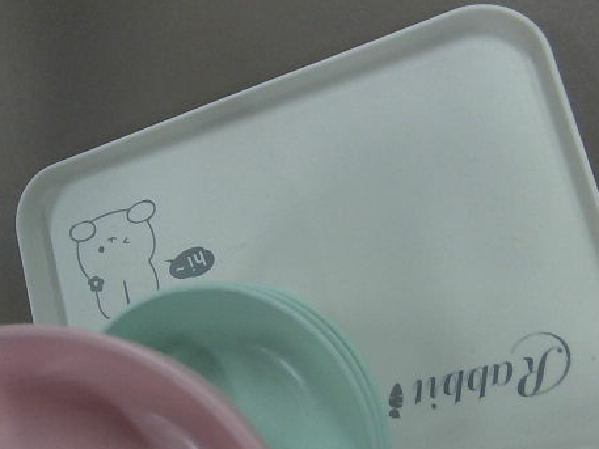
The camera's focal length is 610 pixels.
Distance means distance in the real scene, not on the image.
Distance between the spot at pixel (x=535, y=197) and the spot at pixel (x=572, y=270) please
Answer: 0.038 m
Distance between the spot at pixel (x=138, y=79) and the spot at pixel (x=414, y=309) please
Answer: 0.208 m
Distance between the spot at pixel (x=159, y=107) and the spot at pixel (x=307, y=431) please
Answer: 0.201 m
